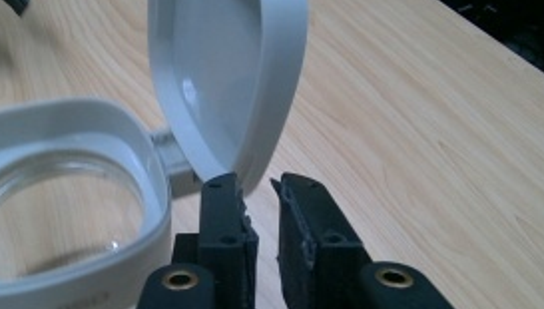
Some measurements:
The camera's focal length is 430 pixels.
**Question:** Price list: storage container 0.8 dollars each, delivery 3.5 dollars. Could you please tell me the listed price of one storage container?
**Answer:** The storage container is listed at 0.8 dollars.

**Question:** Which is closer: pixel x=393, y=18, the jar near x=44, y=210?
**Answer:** the jar near x=44, y=210

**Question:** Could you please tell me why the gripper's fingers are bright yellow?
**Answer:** The gripper's fingers are actually black, not bright yellow.

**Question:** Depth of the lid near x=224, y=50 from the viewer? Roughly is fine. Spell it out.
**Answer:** eighteen centimetres

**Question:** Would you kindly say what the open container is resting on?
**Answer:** On a wood-grain surface

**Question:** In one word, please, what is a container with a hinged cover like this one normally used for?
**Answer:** Storage

